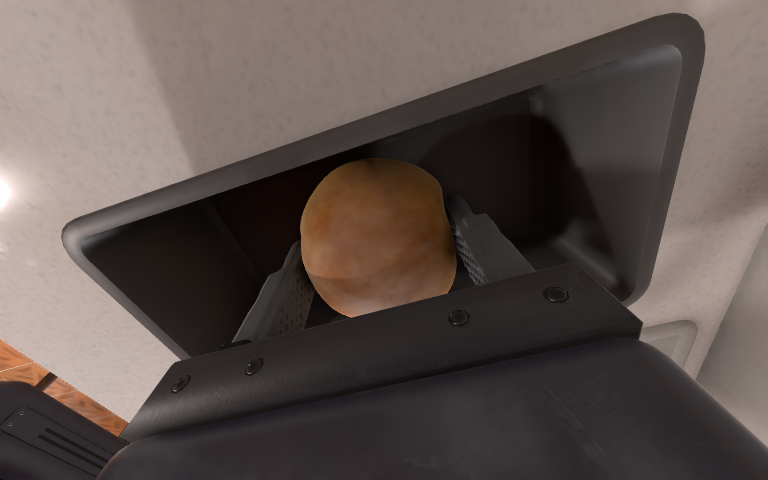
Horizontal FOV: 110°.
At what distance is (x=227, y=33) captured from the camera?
0.14 m

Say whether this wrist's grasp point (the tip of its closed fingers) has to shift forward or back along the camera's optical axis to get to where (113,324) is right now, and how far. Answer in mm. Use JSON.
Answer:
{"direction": "forward", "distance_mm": 74}

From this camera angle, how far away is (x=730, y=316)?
0.24 m

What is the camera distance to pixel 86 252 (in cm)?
11.6

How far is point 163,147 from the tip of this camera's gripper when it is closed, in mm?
137

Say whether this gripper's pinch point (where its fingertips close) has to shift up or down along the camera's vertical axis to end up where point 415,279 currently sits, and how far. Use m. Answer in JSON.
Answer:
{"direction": "down", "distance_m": 0.021}

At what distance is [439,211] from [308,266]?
2.51 inches

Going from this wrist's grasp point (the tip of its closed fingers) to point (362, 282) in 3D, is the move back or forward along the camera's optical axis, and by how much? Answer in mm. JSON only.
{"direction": "back", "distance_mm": 41}

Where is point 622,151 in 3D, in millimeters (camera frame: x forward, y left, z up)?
(116, -102, 38)

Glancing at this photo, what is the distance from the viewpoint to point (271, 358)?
0.07 m

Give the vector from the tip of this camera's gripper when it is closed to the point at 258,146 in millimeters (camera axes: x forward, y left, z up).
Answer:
(6, 72, 52)

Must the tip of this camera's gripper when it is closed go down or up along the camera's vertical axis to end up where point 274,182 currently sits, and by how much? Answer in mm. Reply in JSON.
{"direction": "up", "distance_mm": 32}

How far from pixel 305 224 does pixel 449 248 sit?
6.6 cm

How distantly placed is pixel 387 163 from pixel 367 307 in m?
0.07

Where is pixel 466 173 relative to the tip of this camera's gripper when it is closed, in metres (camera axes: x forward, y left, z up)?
(0.016, -0.056, 0.038)

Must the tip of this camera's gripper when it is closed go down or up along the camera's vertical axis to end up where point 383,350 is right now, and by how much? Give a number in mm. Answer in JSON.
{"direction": "down", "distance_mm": 28}

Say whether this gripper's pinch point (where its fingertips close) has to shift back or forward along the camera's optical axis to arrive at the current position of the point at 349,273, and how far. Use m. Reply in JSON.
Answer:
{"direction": "back", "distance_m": 0.043}

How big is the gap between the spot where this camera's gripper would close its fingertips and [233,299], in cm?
11.2

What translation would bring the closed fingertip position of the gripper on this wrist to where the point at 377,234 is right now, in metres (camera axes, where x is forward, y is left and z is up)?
(-0.047, -0.001, -0.002)

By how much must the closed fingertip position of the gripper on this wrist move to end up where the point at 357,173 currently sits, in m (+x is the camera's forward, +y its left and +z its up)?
(-0.037, 0.008, 0.025)
